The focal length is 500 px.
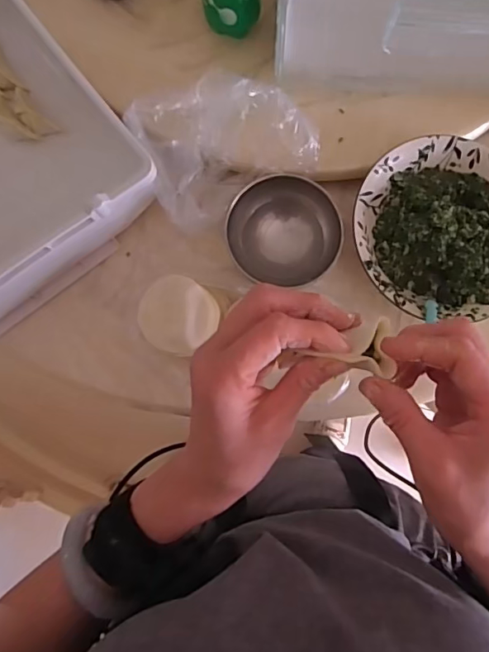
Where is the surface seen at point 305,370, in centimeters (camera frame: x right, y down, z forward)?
(3.5, 2.3, 26.9)

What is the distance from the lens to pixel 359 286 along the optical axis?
57.1cm

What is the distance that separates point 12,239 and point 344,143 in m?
0.380

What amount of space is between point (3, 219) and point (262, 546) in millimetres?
466

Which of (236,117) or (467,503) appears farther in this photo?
(236,117)

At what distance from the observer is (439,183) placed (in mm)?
543

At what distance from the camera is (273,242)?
547 millimetres

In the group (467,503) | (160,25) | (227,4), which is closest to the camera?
(467,503)

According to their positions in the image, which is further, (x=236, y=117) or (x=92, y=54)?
(x=92, y=54)

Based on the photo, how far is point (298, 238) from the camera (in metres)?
0.548

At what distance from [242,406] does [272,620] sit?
0.104m

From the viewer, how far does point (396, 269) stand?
0.542 metres

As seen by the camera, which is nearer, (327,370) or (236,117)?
(327,370)

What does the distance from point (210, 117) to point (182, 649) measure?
0.456 meters

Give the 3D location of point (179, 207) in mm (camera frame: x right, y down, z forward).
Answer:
(-61, -125, 535)

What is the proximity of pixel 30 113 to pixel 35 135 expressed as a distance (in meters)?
0.027

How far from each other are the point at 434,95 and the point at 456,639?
1.688 feet

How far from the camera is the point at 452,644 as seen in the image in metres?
0.228

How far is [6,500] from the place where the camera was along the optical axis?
738mm

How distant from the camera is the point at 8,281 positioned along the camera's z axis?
50.4 cm

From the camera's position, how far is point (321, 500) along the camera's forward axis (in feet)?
1.346

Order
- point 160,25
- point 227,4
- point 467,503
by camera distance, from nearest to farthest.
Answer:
point 467,503
point 227,4
point 160,25

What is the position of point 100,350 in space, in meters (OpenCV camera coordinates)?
(-0.151, 0.025, 0.584)
